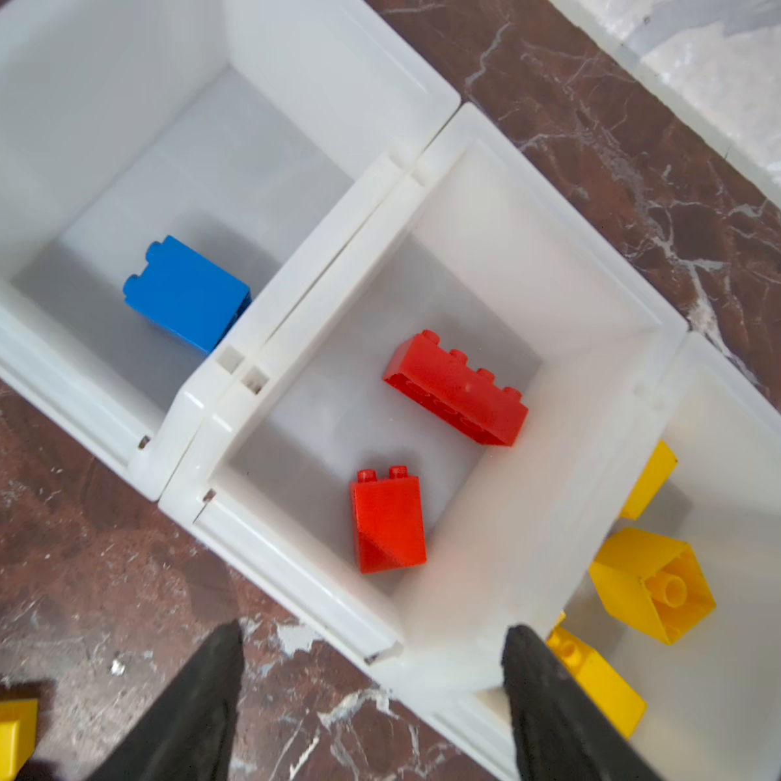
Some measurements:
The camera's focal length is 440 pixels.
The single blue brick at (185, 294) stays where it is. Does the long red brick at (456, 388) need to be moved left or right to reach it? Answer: Left
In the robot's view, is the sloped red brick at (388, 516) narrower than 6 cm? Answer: Yes
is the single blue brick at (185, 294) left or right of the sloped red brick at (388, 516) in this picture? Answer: Left
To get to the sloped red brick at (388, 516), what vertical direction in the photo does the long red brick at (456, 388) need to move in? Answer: Down
